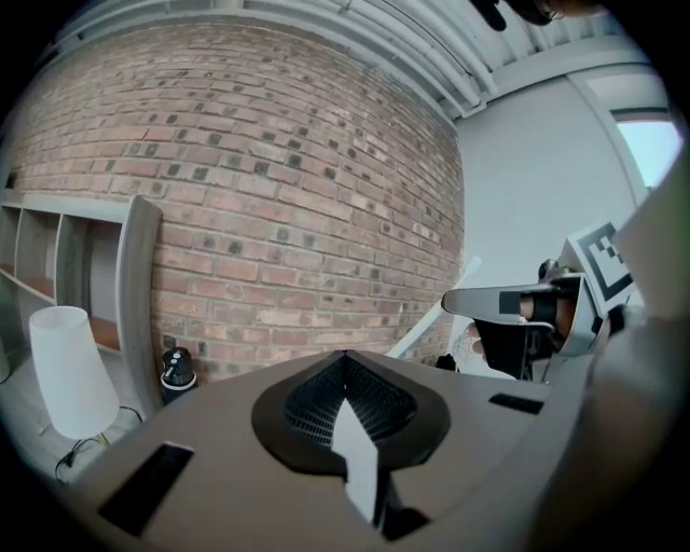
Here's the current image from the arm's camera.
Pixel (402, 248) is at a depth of 636 millimetres.
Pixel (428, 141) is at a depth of 716 millimetres.
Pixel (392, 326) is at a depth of 637 millimetres.
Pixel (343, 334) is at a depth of 532 millimetres.
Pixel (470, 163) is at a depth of 863 millimetres.
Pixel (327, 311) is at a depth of 501 millimetres.
